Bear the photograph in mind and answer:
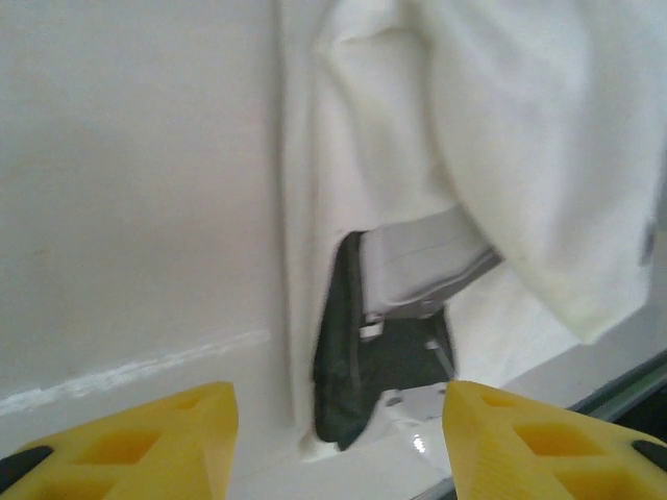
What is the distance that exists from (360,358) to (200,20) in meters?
0.119

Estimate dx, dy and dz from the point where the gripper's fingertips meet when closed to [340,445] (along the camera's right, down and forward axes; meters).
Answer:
(0.001, 0.037, 0.056)

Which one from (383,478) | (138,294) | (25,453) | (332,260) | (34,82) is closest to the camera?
(25,453)

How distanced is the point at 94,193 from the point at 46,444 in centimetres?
6.4

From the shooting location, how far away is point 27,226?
0.328 feet

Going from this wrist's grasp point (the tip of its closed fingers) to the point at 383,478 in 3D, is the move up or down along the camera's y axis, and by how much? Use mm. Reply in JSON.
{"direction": "down", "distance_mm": 70}

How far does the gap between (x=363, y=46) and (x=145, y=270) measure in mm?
95

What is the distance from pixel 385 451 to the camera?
0.599ft

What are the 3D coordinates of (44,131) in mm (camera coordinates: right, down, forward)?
(-70, -28, 98)

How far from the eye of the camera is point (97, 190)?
106 millimetres

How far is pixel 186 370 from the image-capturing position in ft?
0.419

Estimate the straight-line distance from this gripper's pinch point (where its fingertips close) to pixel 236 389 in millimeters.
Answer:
58

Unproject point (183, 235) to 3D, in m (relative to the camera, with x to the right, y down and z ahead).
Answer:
(-0.044, -0.004, 0.120)

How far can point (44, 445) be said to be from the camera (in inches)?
2.55

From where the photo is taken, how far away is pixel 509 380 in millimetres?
213

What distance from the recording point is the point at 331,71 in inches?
5.21

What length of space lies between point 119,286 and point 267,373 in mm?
58

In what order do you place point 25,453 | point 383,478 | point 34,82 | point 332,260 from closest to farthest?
point 25,453 < point 34,82 < point 332,260 < point 383,478

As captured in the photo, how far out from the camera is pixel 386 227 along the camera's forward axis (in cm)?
15.9

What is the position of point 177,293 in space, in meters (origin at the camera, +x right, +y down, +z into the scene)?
(-0.047, 0.013, 0.122)

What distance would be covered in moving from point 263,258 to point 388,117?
6.3 cm

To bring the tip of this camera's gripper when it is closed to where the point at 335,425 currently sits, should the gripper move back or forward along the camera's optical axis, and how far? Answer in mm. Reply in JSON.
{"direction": "forward", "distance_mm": 52}

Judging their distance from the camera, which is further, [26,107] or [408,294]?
[408,294]

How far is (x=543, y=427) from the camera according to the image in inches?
2.81

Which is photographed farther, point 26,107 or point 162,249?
point 162,249

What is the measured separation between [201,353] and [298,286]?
3.8 cm

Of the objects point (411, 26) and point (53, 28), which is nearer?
point (53, 28)
